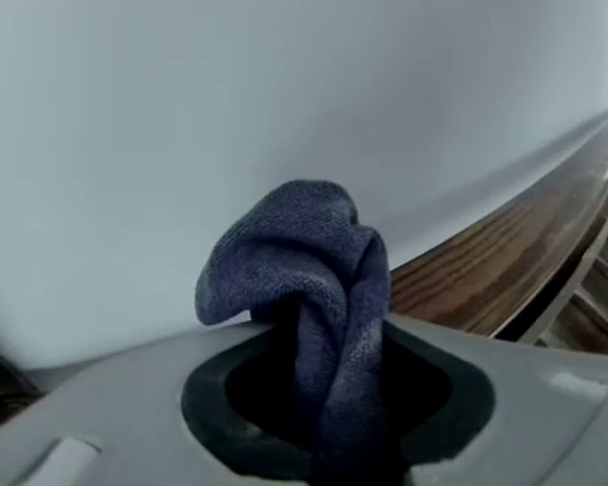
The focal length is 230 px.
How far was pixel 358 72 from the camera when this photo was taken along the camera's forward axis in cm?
9.5

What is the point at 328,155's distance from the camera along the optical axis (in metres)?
0.123

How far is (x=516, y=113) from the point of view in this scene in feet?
0.439

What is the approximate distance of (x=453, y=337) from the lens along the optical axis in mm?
71

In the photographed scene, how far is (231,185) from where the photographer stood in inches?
4.72

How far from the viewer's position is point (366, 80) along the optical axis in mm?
99

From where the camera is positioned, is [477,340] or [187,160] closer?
[477,340]

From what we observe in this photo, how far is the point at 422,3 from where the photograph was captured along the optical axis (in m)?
0.072

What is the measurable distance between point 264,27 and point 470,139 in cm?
16.8

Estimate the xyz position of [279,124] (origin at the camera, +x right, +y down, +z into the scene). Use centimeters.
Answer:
(-1.4, -5.9, 10.5)

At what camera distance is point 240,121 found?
0.099 meters

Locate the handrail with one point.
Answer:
(522, 256)

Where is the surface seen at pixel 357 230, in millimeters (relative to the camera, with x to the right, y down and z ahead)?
(23, -5, 96)

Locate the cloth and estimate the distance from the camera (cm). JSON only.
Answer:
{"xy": [304, 271], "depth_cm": 9.2}

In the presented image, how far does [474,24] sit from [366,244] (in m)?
0.167

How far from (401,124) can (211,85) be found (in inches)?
4.33

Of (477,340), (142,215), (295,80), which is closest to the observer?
(477,340)

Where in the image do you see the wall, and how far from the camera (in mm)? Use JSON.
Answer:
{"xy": [253, 15], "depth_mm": 71}

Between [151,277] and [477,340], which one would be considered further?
[151,277]

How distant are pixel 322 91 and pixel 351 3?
48 millimetres
